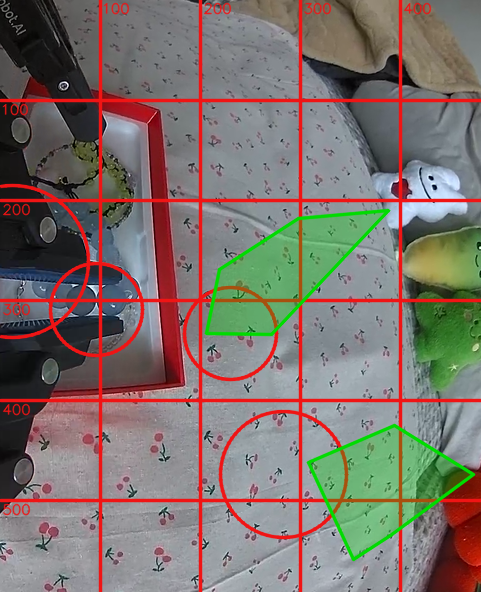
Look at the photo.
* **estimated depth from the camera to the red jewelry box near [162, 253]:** 0.174 meters
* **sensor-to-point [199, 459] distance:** 0.197 meters
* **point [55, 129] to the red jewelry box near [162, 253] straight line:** 0.105 meters
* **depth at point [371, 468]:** 0.295 meters
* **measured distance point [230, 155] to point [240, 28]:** 0.465 meters
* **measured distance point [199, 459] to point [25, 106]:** 0.248 meters
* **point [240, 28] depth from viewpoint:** 0.516 meters
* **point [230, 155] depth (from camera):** 0.309 meters
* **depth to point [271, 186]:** 0.350 meters
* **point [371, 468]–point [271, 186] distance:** 0.326 meters
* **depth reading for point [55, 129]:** 0.157 meters
